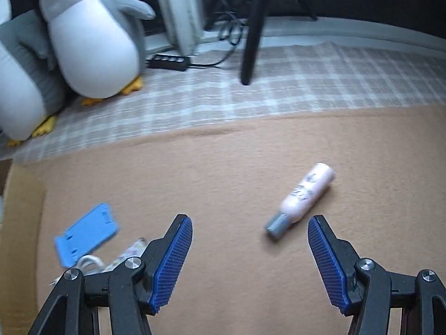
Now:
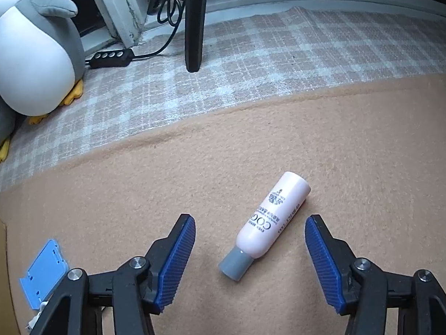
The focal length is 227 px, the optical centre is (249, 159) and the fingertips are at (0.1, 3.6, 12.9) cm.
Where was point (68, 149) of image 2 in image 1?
[127, 131]
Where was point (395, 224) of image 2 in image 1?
[395, 214]
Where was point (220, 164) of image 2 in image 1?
[267, 155]
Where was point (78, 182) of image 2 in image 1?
[139, 157]
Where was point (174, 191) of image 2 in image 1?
[230, 171]
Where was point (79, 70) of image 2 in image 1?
[141, 66]
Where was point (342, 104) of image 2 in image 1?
[359, 123]
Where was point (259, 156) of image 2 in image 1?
[297, 152]
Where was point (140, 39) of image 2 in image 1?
[196, 50]
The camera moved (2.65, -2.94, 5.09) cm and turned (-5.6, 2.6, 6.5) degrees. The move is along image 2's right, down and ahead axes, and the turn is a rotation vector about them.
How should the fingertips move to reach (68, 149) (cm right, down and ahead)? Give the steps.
Same point in image 1: (127, 131)
Lens distortion: too large to triangulate
Estimated depth ~ 17.7 cm
Right of the camera ~ -18.5 cm
Down from the camera ~ -1.0 cm
From the fingertips = (right, down, depth) - fingertips = (-18.5, -1.0, 17.7) - (0.1, 3.6, 12.9) = (-18.6, -4.6, 4.8) cm
Between the fingers? no
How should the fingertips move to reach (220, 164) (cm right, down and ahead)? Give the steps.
Same point in image 1: (267, 155)
Lens distortion: small
Without the rotation = (267, 155) rotated by (5.6, -2.6, -6.5) degrees = (255, 131)
Parallax in x = 255 - 220 = 35 px
Pixels from centre = 255 - 249 = 6 px
Depth = (focal length * move right - pixels from centre * move ahead) / parallax = (227 * 2.65 - 6 * 5.09) / 35 = (601.55 - 30.54) / 35 = 571.01 / 35 = 16.3 cm
Right of the camera = (x - centre x) * depth / focal length = (220 - 249) * 16.3 / 227 = -2.1 cm
Down from the camera = (y - centre y) * depth / focal length = (164 - 159) * 16.3 / 227 = 0.4 cm
From the fingertips = (right, down, depth) - fingertips = (-2.1, 0.4, 16.3) - (0.1, 3.6, 12.9) = (-2.2, -3.2, 3.4) cm
Between the fingers? no
